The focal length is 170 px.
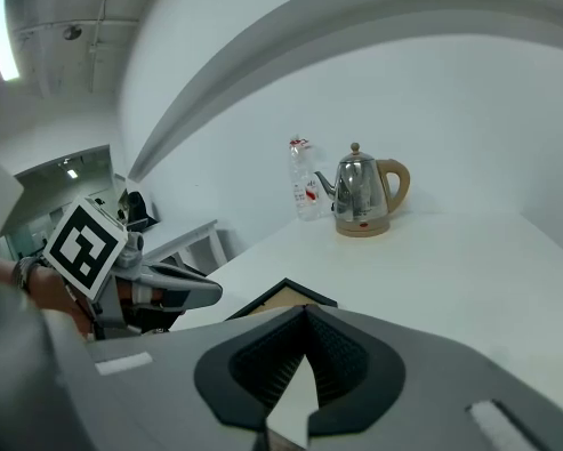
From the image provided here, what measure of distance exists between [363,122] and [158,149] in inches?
76.09

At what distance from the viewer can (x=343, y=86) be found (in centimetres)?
45.8

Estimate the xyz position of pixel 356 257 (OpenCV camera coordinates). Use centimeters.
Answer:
(15.9, 7.0, 34.1)

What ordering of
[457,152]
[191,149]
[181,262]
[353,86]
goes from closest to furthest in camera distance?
[457,152]
[353,86]
[191,149]
[181,262]

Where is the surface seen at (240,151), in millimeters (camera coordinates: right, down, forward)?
(-218, -378, 850)

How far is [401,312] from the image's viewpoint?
0.185 meters

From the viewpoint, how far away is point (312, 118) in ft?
1.865

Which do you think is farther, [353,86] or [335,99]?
[335,99]

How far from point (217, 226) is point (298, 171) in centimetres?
86.3

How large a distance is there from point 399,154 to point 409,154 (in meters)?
0.033

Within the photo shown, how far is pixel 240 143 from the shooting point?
830 millimetres

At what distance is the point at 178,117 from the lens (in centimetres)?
104.6

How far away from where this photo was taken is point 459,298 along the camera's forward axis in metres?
0.156

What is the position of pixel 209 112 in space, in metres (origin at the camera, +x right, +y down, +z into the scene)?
(-0.443, -0.656, 0.895)

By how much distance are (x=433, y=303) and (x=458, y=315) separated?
4.0cm

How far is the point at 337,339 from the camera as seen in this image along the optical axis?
67mm

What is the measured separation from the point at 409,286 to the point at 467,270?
4.70 inches

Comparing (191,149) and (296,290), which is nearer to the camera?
(296,290)

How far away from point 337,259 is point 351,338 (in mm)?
309

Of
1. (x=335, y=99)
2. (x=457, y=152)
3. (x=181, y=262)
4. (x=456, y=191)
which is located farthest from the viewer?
(x=181, y=262)

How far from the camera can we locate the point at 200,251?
1.769 metres

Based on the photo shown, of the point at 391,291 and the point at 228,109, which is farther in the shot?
the point at 228,109

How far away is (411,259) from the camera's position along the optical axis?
27.3 cm
